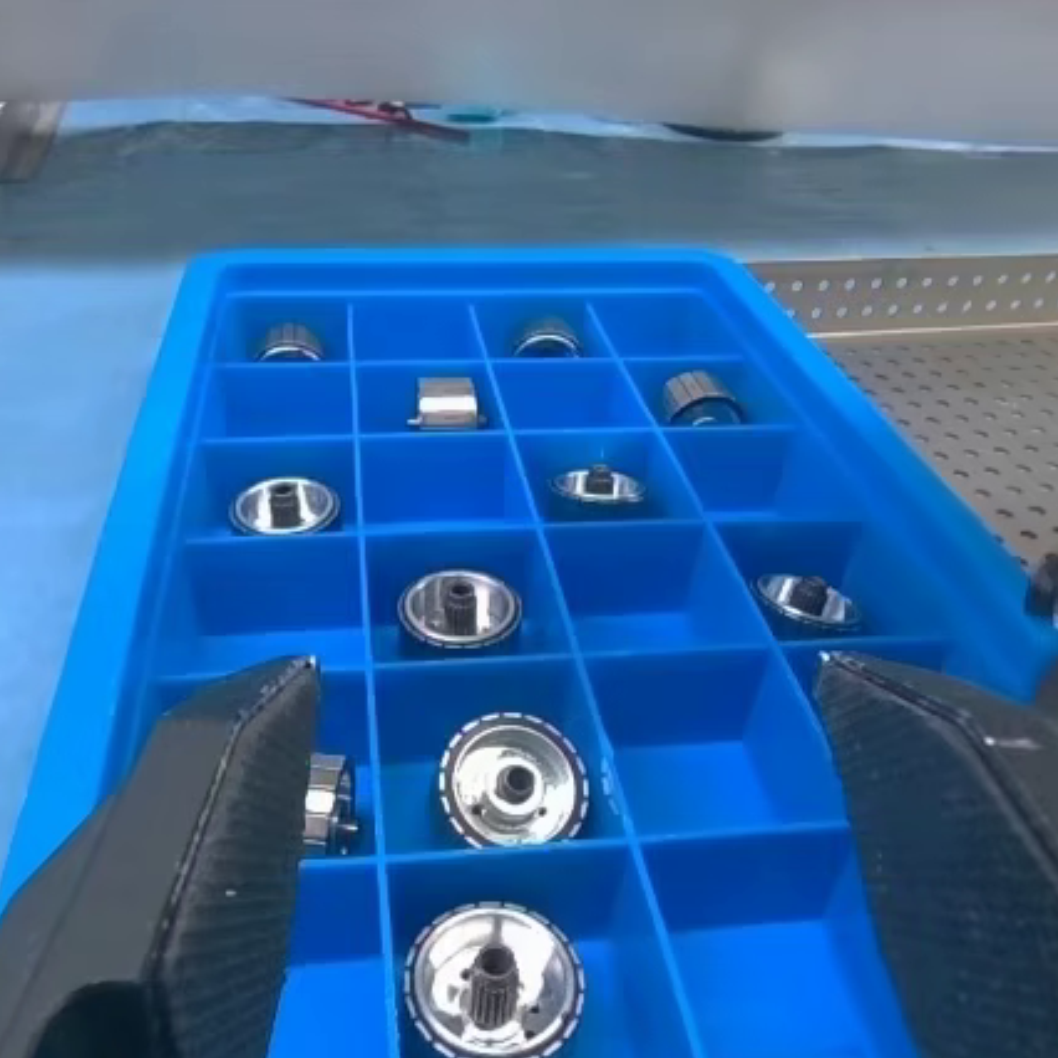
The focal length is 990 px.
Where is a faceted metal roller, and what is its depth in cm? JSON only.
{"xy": [510, 776], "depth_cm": 22.5}
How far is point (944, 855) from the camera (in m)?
0.079
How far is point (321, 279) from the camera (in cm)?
40.3
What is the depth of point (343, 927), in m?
0.204
